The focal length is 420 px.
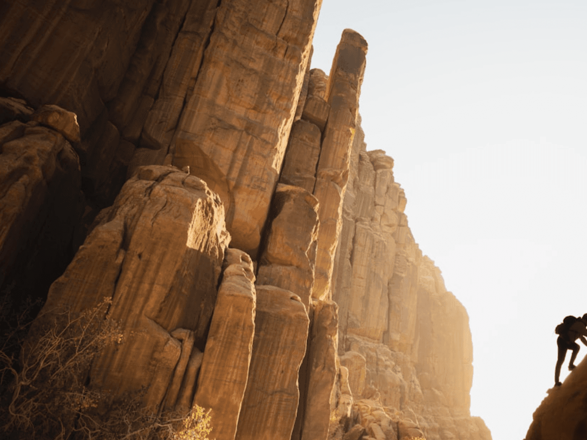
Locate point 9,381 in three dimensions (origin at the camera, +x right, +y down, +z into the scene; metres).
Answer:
(-10.33, 5.89, 15.31)

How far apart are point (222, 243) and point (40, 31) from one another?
46.4ft

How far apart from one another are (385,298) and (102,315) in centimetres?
6264

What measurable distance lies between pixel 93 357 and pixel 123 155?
16.4m

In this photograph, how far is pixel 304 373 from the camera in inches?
1117

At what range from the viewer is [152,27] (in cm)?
3101

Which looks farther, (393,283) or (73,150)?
(393,283)

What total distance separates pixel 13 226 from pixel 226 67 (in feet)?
62.6

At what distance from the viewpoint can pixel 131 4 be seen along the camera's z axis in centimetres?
2725

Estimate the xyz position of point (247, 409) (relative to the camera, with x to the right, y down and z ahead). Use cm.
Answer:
(-237, 982, 2177)

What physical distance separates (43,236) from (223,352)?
381 inches

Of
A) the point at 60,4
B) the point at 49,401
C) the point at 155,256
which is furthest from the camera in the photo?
the point at 60,4

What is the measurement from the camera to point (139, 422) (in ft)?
52.5

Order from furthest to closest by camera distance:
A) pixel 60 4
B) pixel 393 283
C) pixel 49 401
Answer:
pixel 393 283, pixel 60 4, pixel 49 401

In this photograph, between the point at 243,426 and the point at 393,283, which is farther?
the point at 393,283

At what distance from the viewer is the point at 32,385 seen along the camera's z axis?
48.4 ft

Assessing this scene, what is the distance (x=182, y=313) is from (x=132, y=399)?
4.07 m

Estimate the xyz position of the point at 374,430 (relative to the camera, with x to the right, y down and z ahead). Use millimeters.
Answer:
(7128, 18656, 37037)

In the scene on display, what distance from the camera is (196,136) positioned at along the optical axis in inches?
1140

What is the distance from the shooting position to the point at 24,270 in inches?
705

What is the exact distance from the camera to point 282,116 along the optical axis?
1255 inches

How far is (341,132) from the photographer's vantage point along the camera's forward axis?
40418 mm

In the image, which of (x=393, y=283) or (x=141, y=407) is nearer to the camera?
(x=141, y=407)
